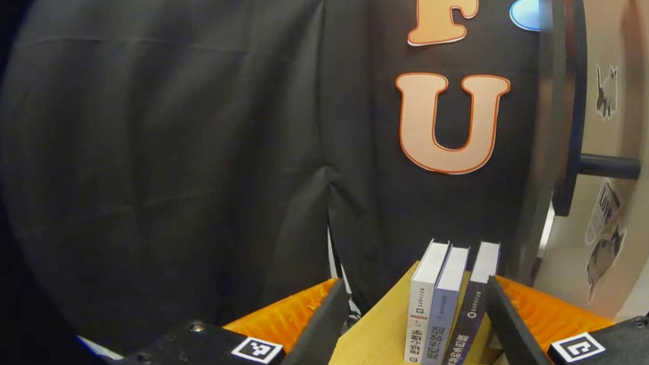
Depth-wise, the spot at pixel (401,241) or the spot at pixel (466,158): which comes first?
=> the spot at pixel (466,158)
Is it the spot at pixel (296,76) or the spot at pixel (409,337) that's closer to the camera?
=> the spot at pixel (409,337)
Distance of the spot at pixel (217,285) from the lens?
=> approximately 715 mm
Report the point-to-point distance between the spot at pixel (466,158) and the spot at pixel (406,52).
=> approximately 401 mm
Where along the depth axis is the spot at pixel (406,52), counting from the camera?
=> approximately 734 mm
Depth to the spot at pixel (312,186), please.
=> approximately 891 mm
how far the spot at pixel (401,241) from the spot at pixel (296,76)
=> approximately 666 mm
